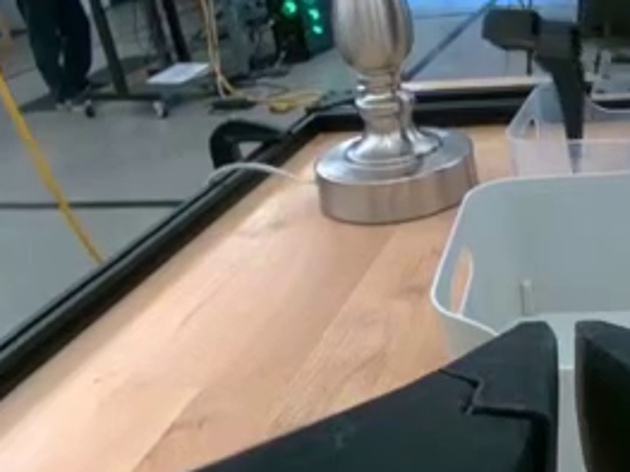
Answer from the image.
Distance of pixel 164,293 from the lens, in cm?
55.7cm

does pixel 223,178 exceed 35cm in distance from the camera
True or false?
true

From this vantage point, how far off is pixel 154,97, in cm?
446.3cm

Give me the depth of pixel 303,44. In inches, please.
179.5in

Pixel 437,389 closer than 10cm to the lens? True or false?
true

